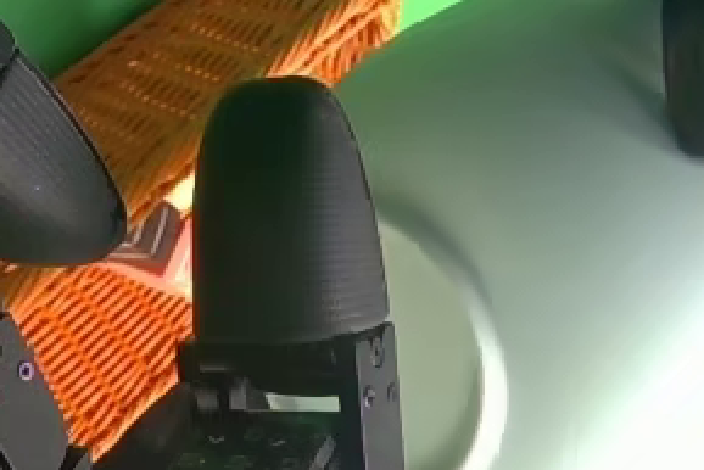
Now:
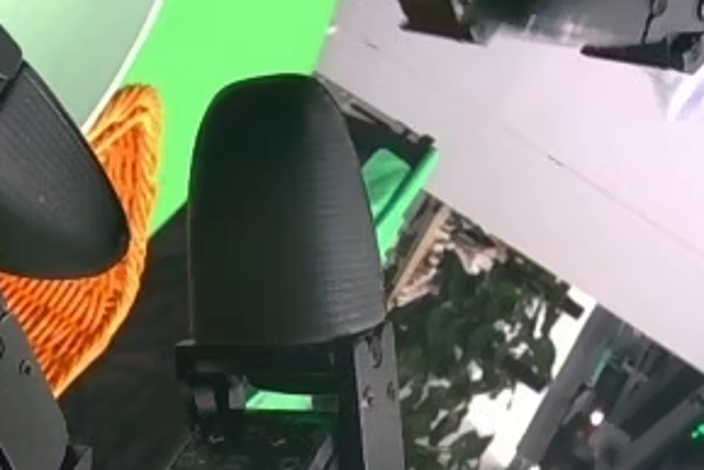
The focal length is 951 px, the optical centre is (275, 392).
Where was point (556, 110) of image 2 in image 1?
out of view
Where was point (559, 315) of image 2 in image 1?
out of view
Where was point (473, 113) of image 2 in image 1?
hidden
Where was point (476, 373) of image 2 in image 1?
hidden
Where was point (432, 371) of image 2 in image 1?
hidden
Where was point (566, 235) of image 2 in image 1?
out of view
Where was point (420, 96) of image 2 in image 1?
out of view
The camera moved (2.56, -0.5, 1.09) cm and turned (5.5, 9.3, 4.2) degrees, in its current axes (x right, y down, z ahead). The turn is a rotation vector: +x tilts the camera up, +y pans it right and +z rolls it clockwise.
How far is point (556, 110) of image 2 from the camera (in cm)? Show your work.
In image 1: out of view, so can't triangulate
Depth ≈ 249.1 cm
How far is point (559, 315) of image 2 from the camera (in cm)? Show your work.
In image 1: out of view, so can't triangulate
Depth ≈ 490.7 cm
